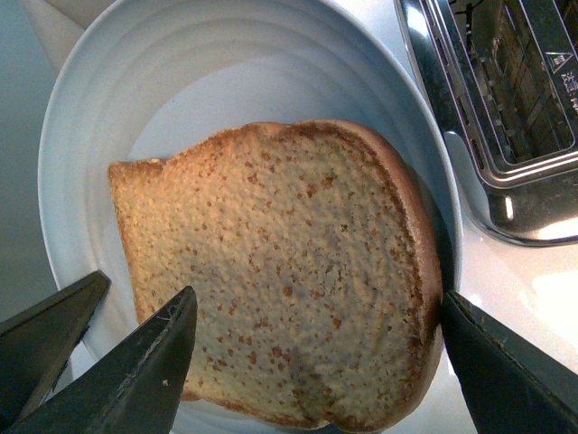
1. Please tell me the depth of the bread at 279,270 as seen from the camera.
about 12.4 cm
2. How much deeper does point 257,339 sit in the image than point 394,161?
about 3.1 cm
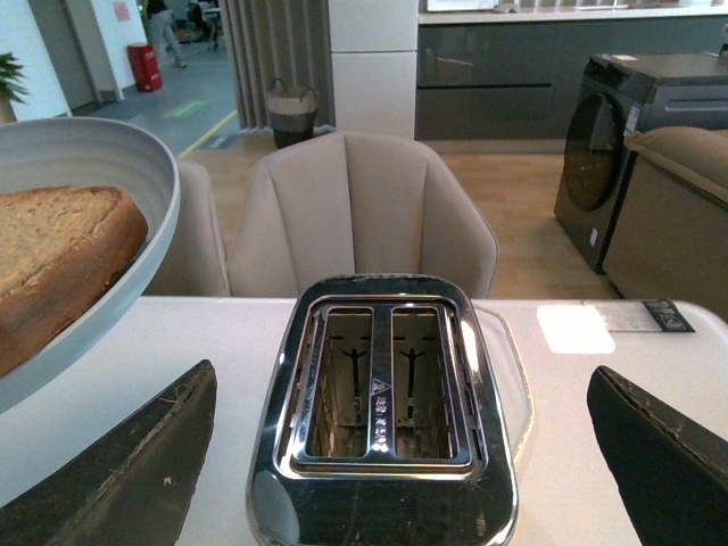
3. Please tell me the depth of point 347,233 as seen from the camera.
about 91.8 cm
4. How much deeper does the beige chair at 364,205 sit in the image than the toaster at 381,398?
about 60.8 cm
